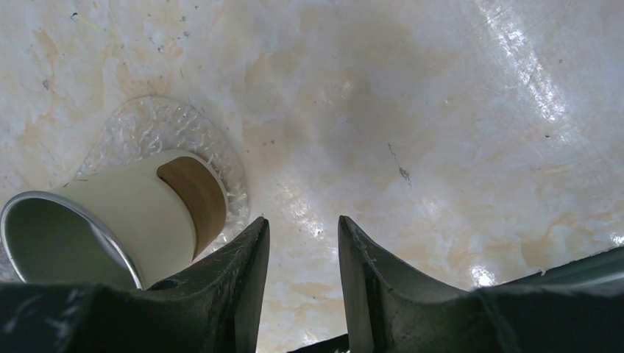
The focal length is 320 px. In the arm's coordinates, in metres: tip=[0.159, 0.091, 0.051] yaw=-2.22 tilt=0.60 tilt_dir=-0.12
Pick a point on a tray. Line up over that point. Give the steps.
Tray: pixel (147, 124)
Going straight down, the gripper lands at: (328, 189)
Gap right in the picture: about -0.119 m
Gap up in the picture: about 0.031 m
Picture right, in the arm's axes = (cos(yaw), sin(yaw)) = (cos(-2.22), sin(-2.22)) = (-0.605, -0.797)
Picture up, in the arm's axes = (-sin(yaw), cos(yaw)) = (0.797, -0.605)
Move = gap right * picture right + gap up * picture up = -0.119 * (-0.605, -0.797) + 0.031 * (0.797, -0.605) = (0.097, 0.076) m
New position = tip + move = (0.159, 0.091) + (0.097, 0.076) = (0.256, 0.167) m
Distance to move = sqrt(0.097^2 + 0.076^2) = 0.123 m
Lined up to begin with (within 0.02 m)? 0.123 >= 0.02, so no
